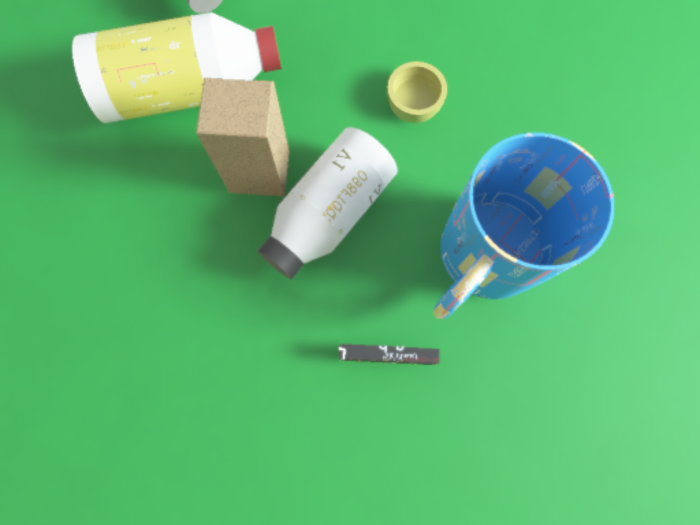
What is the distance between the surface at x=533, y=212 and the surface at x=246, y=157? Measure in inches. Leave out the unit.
8.0
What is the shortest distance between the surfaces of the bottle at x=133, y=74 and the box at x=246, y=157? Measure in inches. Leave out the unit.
1.1
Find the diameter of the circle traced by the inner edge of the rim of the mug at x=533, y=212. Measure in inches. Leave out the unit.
2.9
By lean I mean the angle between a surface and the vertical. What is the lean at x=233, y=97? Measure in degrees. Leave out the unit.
90
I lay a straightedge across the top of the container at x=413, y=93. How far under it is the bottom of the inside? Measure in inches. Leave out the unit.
0.6
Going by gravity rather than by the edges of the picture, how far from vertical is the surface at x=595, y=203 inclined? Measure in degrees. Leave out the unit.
0
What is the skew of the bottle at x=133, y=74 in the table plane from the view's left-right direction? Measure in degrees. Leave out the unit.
12
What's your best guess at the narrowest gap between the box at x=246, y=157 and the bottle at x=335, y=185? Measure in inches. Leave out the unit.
0.4
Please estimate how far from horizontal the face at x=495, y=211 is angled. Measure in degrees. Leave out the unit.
1
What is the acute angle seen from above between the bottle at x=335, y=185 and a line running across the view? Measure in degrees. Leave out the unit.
52
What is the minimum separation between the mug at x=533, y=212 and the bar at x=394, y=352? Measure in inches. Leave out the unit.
0.9
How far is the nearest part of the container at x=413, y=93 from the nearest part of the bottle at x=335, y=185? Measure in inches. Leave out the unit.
1.7
